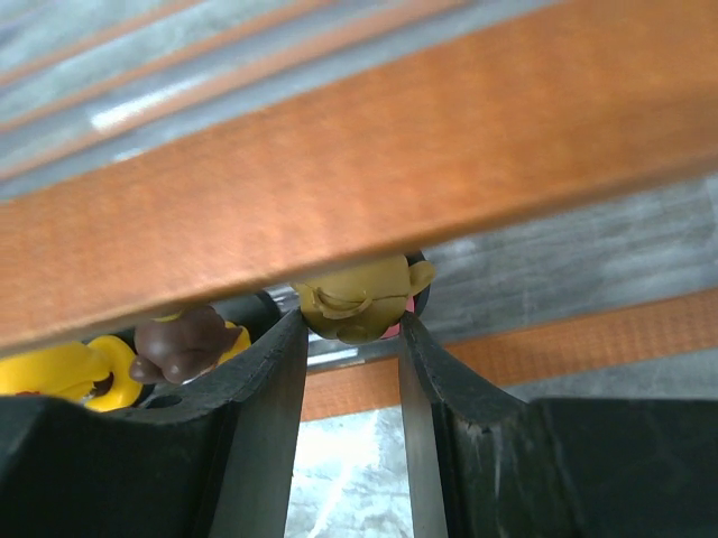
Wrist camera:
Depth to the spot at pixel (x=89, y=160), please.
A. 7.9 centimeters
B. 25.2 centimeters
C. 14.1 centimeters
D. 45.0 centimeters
B
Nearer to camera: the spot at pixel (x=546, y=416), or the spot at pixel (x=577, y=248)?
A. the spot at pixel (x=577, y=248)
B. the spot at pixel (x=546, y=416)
B
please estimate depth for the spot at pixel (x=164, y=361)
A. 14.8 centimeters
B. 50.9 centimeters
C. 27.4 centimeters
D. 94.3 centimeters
A
